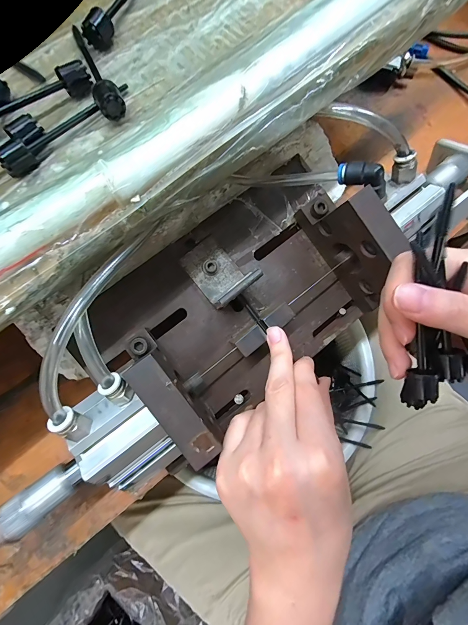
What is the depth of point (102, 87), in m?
0.174
